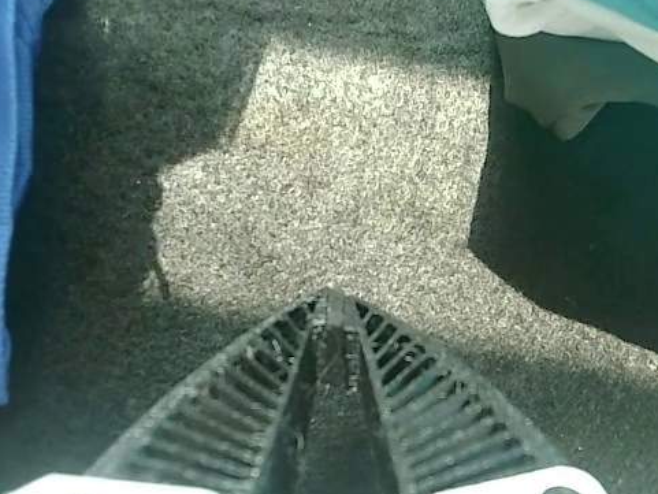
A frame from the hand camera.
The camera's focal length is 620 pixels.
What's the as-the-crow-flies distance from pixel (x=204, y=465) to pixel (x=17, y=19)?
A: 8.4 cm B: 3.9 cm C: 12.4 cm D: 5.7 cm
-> C
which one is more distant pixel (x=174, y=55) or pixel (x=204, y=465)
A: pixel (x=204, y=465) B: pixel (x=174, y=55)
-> B
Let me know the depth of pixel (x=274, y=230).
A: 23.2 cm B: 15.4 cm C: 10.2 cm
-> B
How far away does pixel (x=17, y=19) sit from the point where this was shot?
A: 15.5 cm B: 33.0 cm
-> A
